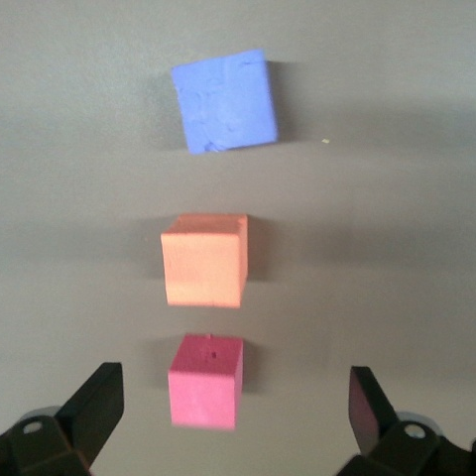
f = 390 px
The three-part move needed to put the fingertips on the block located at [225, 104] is 1.4 cm left, 14.6 cm up and 10.8 cm forward.
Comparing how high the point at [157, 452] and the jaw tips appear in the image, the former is lower.
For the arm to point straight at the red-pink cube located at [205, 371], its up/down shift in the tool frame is 6.8 cm down.
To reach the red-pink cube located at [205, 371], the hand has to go left.
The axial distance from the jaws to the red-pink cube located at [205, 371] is 17.1 cm.
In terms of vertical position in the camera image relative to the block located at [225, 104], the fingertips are further down.
